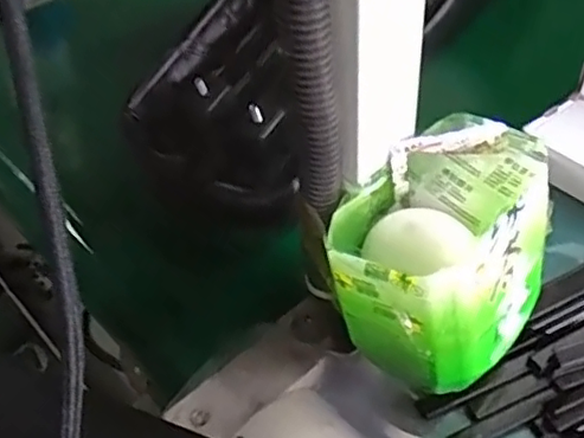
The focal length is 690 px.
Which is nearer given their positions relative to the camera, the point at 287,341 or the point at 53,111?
the point at 287,341

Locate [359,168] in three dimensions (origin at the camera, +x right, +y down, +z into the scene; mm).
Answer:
(32, -24, 327)

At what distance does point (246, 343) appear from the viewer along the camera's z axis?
1.347 feet

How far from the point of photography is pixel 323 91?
0.289 m

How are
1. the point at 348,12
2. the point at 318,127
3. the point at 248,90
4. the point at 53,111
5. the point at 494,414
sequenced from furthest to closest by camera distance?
the point at 53,111 > the point at 248,90 > the point at 494,414 > the point at 318,127 > the point at 348,12

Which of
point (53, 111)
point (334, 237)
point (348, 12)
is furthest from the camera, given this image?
point (53, 111)

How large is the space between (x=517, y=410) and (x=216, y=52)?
0.343 m

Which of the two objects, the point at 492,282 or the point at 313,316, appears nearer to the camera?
the point at 492,282

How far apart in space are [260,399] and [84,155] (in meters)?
0.840

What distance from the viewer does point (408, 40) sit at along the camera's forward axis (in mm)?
297

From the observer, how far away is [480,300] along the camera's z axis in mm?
310

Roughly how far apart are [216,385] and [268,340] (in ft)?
0.137

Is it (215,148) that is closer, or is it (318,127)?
(318,127)

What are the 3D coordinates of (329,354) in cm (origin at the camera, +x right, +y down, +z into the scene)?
(2.3, 8.1, 41.1)

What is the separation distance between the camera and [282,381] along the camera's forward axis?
0.403m

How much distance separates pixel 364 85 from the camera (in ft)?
0.968

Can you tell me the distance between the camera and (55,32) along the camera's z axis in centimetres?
88.0

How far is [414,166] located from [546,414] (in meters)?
0.153

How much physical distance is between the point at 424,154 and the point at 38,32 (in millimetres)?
663

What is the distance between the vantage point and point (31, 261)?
102.8 cm

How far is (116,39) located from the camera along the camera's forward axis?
0.989 metres

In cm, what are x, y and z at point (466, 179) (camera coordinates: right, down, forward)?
(8.2, -1.9, 32.9)

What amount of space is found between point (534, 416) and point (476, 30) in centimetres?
44.2
